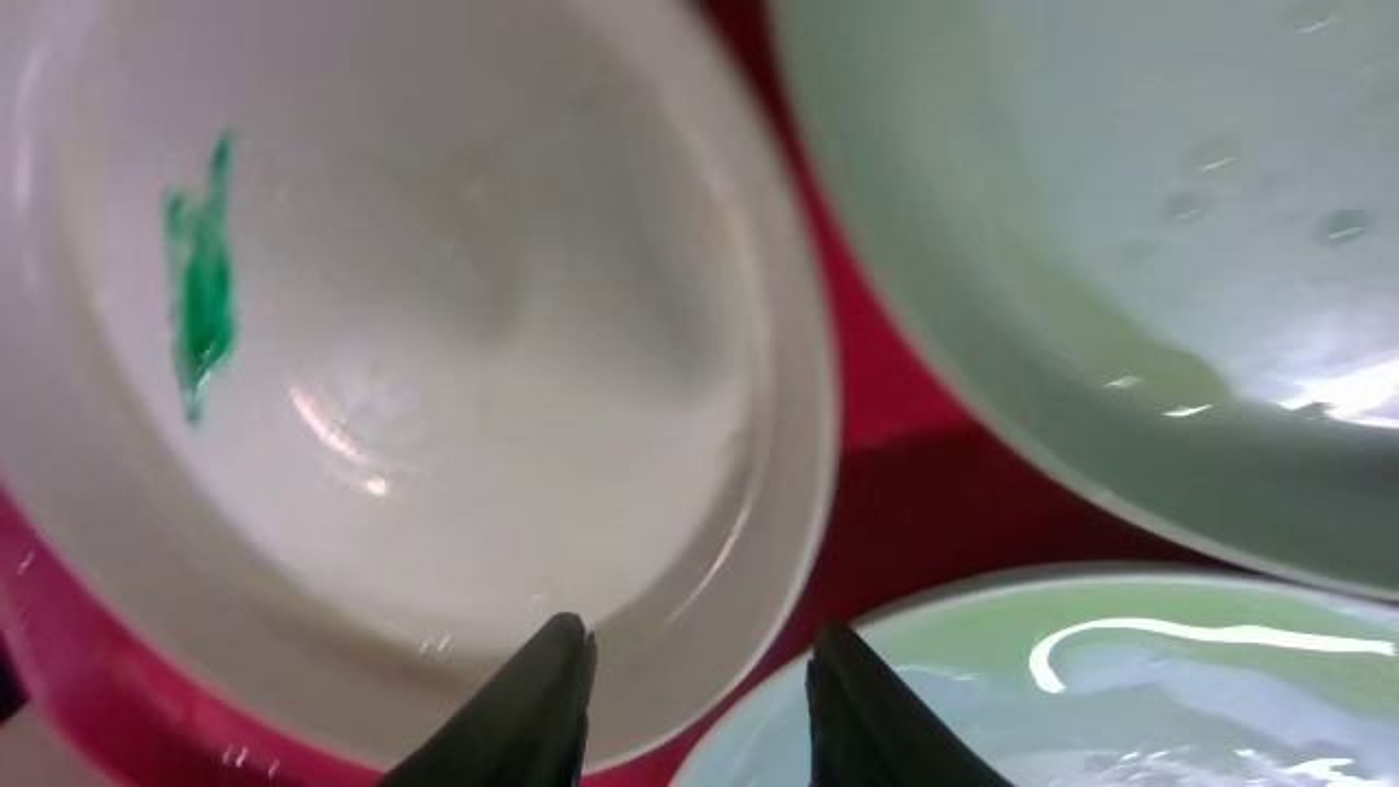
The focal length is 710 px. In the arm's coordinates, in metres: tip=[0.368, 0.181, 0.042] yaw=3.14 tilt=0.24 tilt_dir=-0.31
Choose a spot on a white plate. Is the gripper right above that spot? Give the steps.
White plate: at (438, 374)
Spot straight below the gripper: (748, 492)
Error right in the picture: about -0.067 m
Error up in the picture: about 0.017 m
Picture right, in the arm's axes = (cos(yaw), sin(yaw)) = (cos(3.14), sin(3.14)) = (-1.000, 0.002)
Picture up, in the arm's axes = (-sin(yaw), cos(yaw)) = (-0.002, -1.000)
Move = error right * picture right + error up * picture up = -0.067 * (-1.000, 0.002) + 0.017 * (-0.002, -1.000) = (0.067, -0.017) m
Target = tip + move = (0.368, 0.181) + (0.067, -0.017) = (0.435, 0.164) m
Length of the move = sqrt(0.067^2 + (-0.017)^2) = 0.069 m
Lined up (within 0.02 m)? 0.069 >= 0.02, so no
